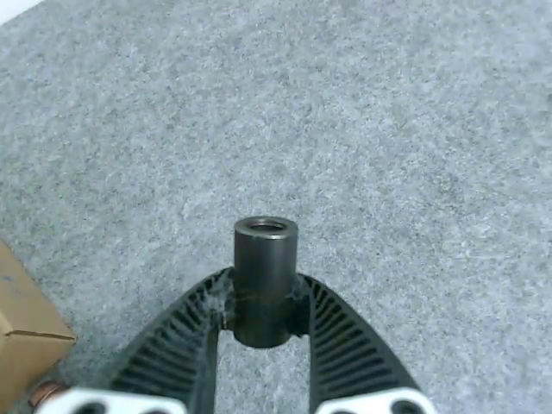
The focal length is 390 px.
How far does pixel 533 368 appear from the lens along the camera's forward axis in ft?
0.642

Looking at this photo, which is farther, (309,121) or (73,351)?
(309,121)

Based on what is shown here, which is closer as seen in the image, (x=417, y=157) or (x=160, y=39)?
(x=417, y=157)

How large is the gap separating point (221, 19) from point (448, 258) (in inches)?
9.98

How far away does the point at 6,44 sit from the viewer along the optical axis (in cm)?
34.5

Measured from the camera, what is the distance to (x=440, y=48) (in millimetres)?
281

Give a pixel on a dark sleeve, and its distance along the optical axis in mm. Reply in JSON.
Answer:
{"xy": [265, 245], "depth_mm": 106}

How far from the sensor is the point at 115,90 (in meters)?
0.304

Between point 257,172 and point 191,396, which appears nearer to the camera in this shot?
point 191,396

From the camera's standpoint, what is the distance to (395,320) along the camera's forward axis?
213mm

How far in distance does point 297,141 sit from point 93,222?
0.148m

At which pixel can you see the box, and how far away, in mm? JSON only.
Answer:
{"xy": [21, 332], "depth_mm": 192}

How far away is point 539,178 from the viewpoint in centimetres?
23.4

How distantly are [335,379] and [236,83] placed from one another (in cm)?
25.0

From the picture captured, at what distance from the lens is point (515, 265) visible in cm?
21.7

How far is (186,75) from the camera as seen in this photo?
0.989ft

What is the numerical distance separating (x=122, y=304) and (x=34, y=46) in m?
0.253

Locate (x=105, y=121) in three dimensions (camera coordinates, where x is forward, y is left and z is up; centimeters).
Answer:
(29.4, 13.6, 6.5)

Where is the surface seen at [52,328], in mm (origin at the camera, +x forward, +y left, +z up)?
(218, 131, -68)
